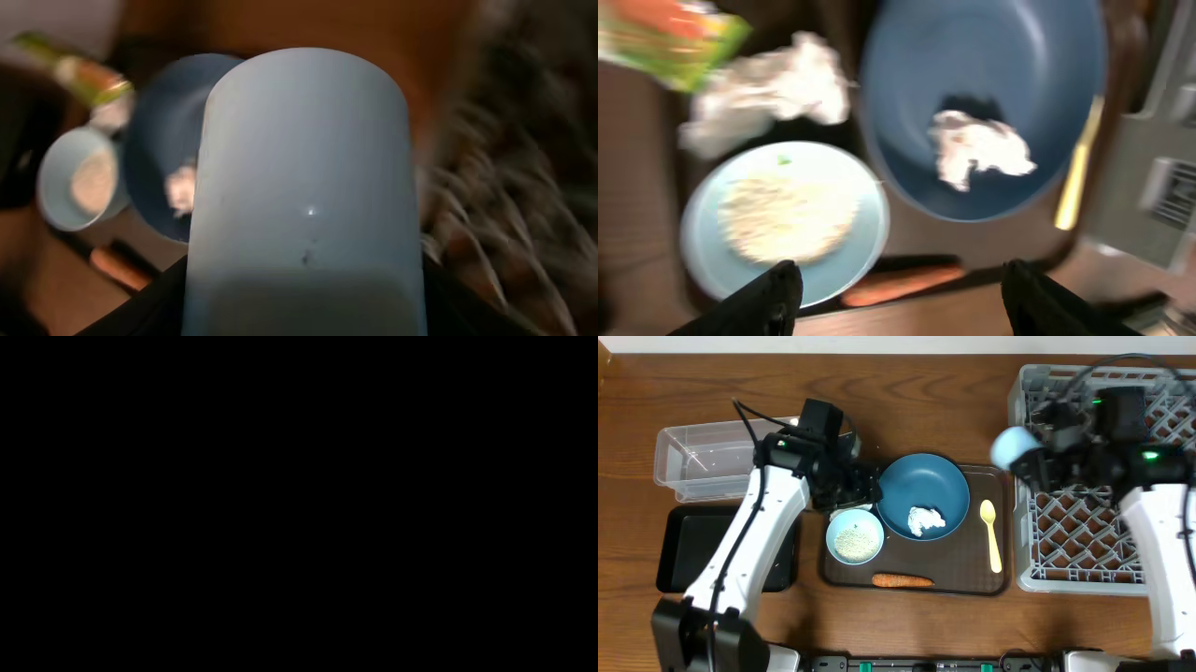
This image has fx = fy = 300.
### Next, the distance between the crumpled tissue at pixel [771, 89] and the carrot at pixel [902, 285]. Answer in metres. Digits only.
0.196

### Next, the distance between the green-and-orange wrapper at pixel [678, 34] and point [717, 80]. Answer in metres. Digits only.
0.029

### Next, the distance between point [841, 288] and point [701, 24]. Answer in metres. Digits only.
0.190

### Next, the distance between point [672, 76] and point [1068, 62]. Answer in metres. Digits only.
0.284

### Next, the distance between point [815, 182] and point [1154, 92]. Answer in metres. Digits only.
0.335

